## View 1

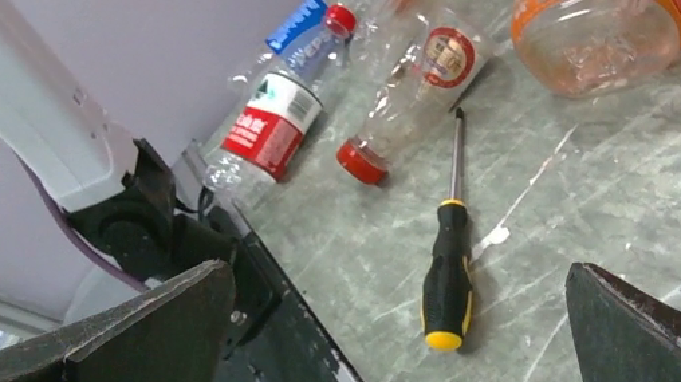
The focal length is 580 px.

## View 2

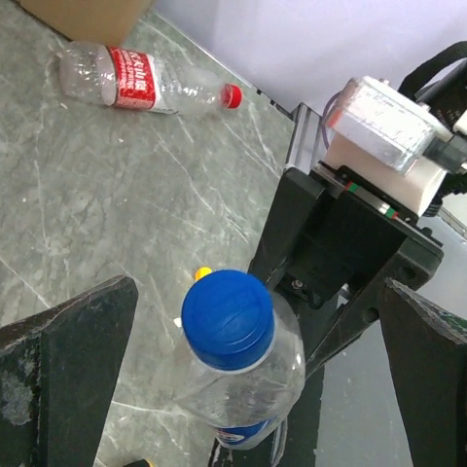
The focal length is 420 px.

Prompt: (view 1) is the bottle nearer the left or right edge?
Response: right

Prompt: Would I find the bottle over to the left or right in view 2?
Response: left

